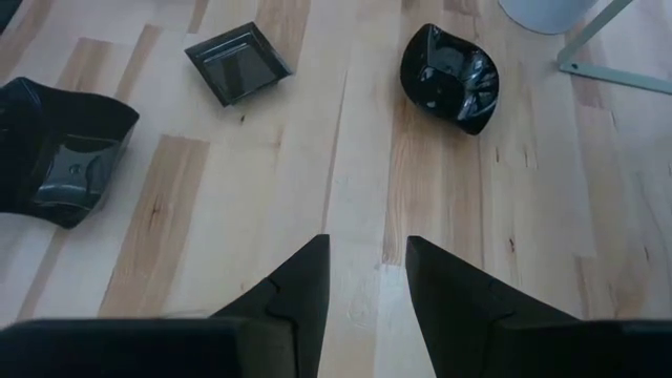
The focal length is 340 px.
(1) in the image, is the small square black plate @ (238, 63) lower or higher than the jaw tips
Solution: Higher.
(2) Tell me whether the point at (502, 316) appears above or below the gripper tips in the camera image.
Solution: Below.
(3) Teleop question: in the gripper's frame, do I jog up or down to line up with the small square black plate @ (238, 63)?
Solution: Up.
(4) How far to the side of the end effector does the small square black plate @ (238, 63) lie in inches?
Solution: 3.6 in left.
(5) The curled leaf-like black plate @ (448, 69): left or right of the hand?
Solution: Right.
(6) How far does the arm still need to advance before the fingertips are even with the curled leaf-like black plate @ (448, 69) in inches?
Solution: 8.8 in.
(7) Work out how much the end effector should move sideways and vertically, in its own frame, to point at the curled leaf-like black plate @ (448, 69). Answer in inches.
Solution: 3.4 in right; 2.1 in up.
